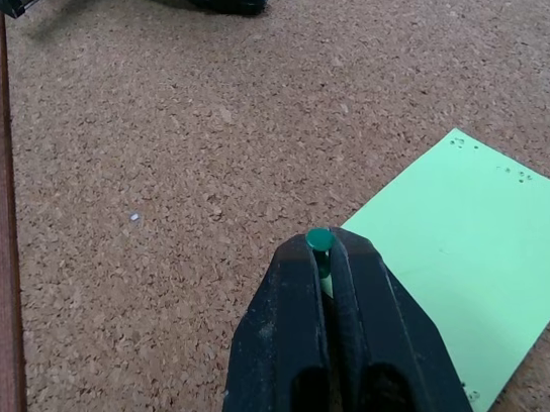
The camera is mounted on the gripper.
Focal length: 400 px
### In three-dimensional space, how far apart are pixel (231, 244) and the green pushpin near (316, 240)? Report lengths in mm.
27 mm

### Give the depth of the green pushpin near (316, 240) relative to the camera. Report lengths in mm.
93 mm

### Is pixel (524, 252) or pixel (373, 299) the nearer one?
Pixel (373, 299)

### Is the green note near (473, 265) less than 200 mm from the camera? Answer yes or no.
Yes

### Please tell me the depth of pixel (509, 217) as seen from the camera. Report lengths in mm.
112 mm

